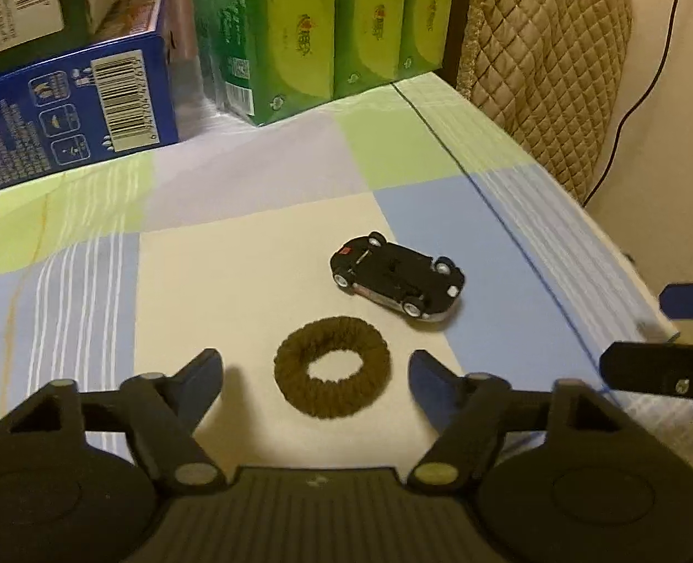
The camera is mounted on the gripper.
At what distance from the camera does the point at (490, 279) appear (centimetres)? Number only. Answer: 22.0
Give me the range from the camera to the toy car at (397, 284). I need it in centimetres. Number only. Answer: 18.9
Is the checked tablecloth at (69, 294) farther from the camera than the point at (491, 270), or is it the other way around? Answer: point at (491, 270)
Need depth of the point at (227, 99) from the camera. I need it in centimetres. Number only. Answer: 29.9
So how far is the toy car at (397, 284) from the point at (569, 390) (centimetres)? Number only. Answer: 11.1
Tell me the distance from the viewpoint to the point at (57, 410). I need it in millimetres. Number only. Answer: 74
